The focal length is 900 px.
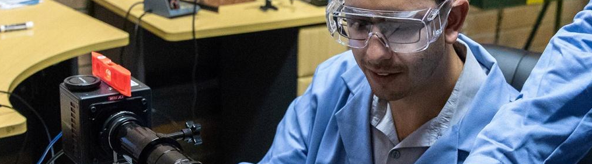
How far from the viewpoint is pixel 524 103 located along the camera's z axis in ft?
3.58

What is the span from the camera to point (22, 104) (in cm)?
282

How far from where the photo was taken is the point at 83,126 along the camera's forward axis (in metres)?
1.15

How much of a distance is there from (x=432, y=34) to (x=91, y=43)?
1332mm

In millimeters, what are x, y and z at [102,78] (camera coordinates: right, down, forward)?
(-265, -5, 1216)

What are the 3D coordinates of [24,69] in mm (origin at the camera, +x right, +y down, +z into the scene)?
(-664, -31, 2161)

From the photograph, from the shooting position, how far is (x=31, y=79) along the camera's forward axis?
2770 mm

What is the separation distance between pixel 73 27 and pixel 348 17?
1.46 meters

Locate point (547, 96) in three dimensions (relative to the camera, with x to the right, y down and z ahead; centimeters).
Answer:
(30, 2, 109)

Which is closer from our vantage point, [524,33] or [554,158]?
[554,158]

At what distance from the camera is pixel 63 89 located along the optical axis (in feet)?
3.88

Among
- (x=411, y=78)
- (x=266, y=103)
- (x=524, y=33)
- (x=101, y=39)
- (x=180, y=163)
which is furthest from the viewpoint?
(x=524, y=33)

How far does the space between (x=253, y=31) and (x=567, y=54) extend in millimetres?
1647

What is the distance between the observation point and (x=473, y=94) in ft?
4.74

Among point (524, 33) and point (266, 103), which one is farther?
point (524, 33)

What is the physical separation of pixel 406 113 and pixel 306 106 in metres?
0.20

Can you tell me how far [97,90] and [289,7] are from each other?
5.62ft

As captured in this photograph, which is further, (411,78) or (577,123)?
(411,78)

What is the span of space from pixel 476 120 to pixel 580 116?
1.03ft

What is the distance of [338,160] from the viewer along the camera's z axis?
150 cm

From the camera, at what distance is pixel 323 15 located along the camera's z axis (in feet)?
9.08

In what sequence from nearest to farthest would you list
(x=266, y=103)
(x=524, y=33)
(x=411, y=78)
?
(x=411, y=78), (x=266, y=103), (x=524, y=33)

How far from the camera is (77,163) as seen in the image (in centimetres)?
120
